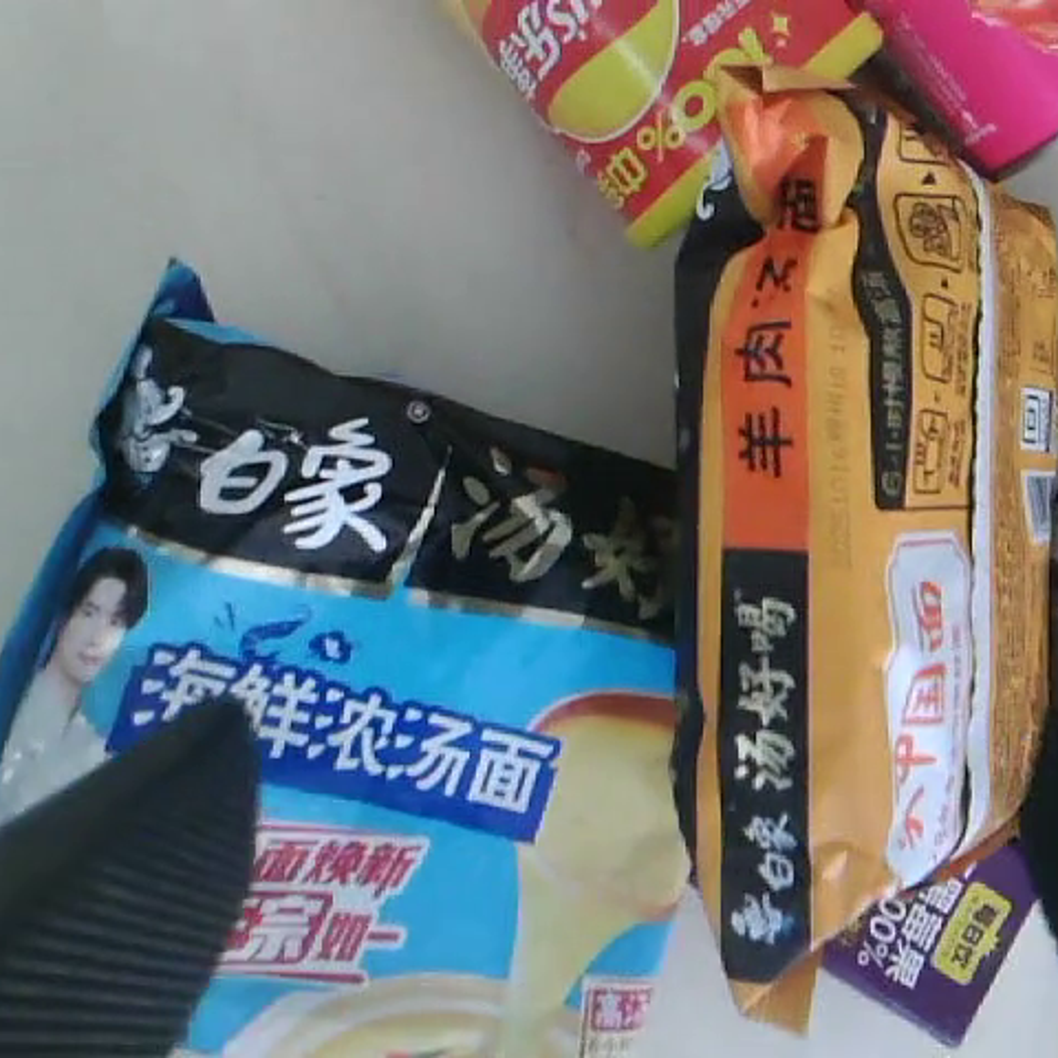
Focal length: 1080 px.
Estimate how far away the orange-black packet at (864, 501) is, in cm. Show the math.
Real span ≈ 14.4 cm
Edge pixels: (851, 926), (877, 100)
Span in the image = √((877 − 851)² + (926 − 100)²) = 826 px
Depth = focal length × real span ÷ span in the image = 1080 × 14.4 ÷ 826 = 18.8 cm
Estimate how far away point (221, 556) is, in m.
0.21
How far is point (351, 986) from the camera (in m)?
0.21
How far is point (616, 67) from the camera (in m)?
0.22
